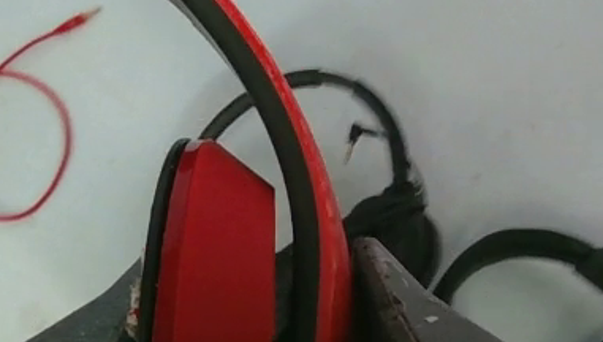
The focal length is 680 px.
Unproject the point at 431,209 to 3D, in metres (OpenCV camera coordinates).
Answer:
(0.090, 0.027, 0.484)

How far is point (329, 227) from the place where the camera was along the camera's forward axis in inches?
4.40

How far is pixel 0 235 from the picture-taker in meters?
0.409

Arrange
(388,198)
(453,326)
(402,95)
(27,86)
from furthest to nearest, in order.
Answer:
(402,95), (27,86), (388,198), (453,326)

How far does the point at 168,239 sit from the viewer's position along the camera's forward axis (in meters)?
0.100

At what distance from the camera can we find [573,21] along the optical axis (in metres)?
0.598

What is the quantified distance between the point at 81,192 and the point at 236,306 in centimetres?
36.0

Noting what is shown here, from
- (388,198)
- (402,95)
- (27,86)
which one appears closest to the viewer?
(388,198)

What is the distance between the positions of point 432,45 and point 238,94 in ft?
0.552

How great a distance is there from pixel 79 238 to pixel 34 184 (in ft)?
0.156

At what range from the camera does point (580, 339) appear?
0.463 m

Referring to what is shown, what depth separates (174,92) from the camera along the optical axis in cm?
48.0

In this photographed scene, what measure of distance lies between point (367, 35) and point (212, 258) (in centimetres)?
46.2

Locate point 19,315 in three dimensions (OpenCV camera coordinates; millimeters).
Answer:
(-166, 85, 391)

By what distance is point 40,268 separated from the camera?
40.5cm

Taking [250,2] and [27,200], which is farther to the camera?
[250,2]

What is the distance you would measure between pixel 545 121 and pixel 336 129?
171mm

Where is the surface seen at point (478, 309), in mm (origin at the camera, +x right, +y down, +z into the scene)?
(117, 92, 457)

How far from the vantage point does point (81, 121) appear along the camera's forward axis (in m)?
0.454

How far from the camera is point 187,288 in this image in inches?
3.73

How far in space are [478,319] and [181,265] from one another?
0.391 metres

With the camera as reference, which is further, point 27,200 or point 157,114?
point 157,114

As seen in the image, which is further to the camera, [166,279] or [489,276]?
[489,276]
